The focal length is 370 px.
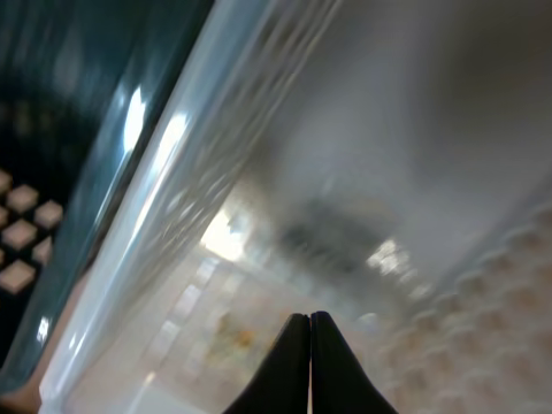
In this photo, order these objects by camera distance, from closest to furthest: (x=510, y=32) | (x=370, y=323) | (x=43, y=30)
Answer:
1. (x=510, y=32)
2. (x=43, y=30)
3. (x=370, y=323)

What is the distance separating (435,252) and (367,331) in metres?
0.055

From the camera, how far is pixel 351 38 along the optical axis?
5.01 inches

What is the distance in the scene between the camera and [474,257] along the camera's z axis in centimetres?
15.9

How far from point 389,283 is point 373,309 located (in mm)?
17

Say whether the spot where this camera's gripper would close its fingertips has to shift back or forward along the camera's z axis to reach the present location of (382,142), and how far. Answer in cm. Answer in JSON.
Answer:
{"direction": "forward", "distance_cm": 5.0}

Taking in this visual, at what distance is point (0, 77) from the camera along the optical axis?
16.2 cm

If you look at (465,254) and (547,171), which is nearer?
(547,171)

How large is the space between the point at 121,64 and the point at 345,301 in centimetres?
14.2

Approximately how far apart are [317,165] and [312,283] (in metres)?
0.060

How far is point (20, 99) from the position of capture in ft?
0.540

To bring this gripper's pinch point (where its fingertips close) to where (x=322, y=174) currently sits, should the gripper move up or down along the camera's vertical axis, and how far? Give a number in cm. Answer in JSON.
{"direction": "up", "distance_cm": 4.8}

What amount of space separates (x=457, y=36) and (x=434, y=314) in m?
0.121

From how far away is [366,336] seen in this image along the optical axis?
0.186 metres

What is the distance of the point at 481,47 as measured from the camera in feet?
0.409

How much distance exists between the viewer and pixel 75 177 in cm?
17.5

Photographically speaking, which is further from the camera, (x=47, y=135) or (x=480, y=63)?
(x=47, y=135)

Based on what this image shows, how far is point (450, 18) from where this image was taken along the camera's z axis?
0.123 m

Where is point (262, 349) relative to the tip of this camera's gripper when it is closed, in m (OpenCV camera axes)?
(-0.014, 0.042, 0.108)

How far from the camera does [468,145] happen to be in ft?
0.459

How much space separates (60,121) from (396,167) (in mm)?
143

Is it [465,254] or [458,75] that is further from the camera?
[465,254]

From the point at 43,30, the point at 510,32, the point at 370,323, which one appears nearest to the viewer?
the point at 510,32

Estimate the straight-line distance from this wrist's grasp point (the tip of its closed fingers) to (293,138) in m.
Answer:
0.081

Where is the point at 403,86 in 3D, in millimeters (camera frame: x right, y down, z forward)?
(47, -44, 134)

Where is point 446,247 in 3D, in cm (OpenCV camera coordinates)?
(7.6, 1.8, 16.0)

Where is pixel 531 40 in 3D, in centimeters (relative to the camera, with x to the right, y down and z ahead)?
(8.8, -5.7, 12.1)
